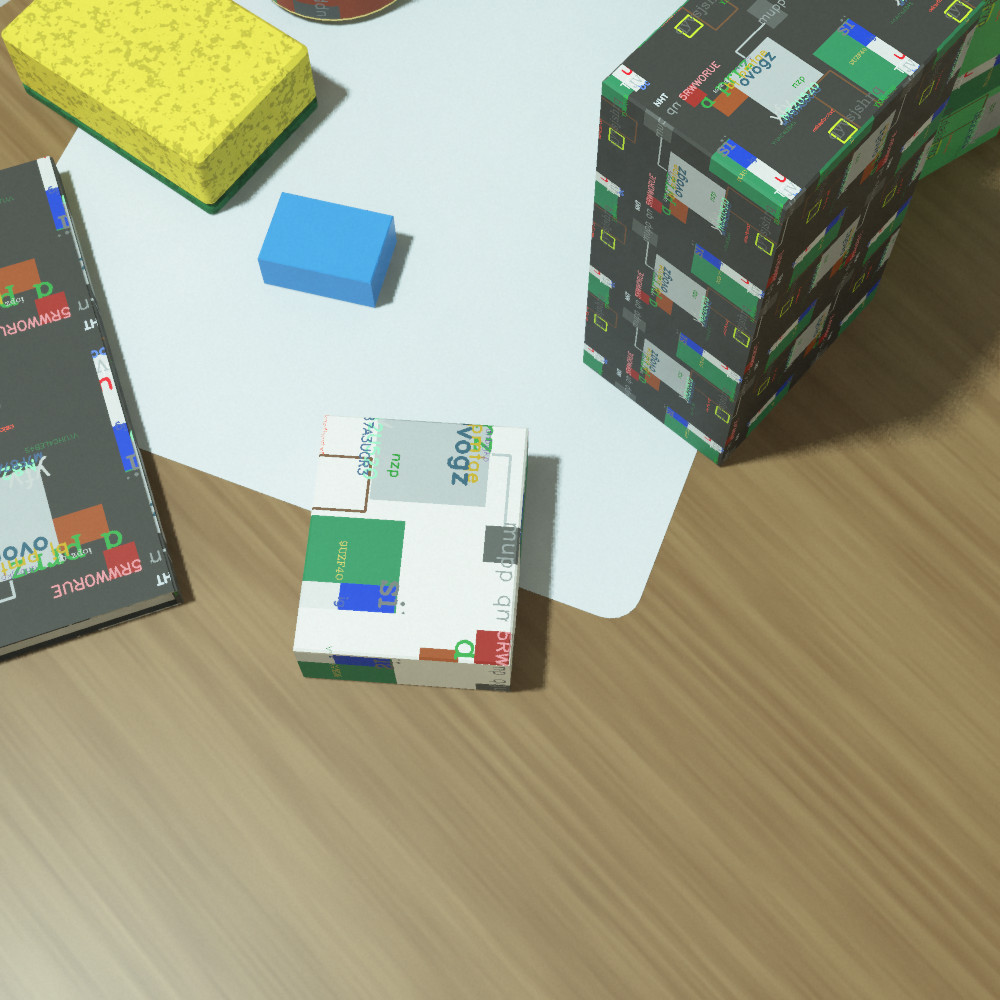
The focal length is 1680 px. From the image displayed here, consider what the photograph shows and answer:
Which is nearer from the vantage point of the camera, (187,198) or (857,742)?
(857,742)

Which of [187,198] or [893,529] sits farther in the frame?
[187,198]

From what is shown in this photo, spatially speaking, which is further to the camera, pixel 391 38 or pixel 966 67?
pixel 391 38

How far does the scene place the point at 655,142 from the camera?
1.565 ft

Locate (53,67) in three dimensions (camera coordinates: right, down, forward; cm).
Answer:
(-17.0, -16.5, 64.1)

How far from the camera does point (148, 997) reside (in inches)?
21.25

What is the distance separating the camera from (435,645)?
21.78 inches

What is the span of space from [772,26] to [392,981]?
317 millimetres

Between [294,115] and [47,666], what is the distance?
236mm

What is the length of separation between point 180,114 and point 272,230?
2.18 inches

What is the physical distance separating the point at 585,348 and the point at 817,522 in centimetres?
10.5

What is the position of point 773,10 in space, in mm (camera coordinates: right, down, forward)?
(78, -140, 481)

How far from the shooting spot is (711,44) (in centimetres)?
47.7

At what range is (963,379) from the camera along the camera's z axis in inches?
24.56

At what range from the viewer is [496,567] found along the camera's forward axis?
1.850ft

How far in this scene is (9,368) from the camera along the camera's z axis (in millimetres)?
616

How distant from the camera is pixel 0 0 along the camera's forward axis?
6.046ft
